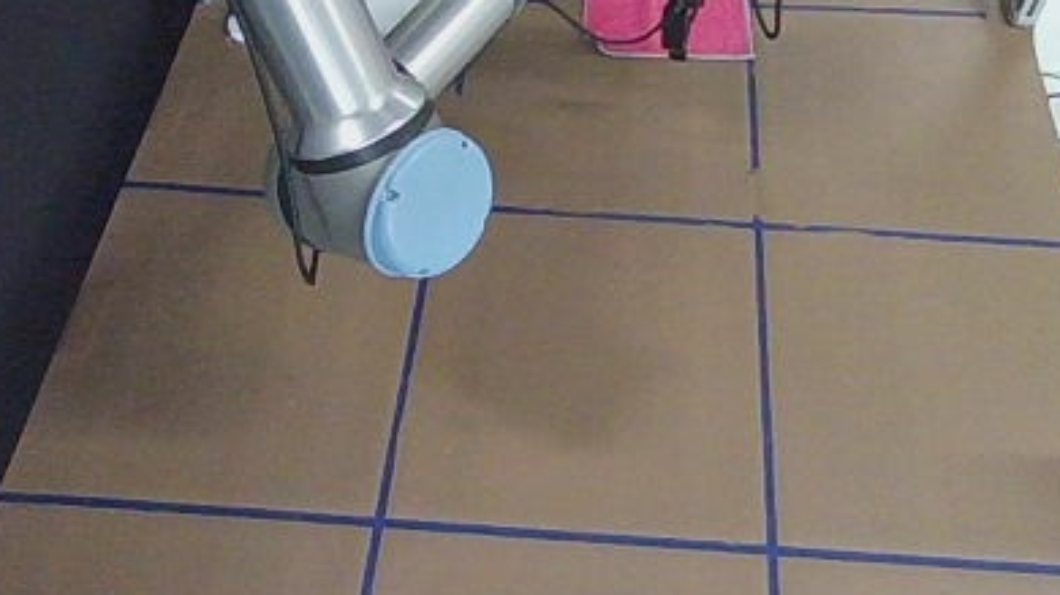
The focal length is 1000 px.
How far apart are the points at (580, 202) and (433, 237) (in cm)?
51.4
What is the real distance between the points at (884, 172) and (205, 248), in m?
0.853
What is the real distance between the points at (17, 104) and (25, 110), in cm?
2.6
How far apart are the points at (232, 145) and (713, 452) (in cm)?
73.0
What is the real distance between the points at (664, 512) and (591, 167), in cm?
46.1
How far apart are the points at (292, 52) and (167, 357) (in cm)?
56.7
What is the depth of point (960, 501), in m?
1.037
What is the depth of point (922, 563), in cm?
100.0
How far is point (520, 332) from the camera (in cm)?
114.8
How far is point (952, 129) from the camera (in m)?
1.331
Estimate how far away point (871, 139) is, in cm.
132.1
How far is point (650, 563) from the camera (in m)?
1.000
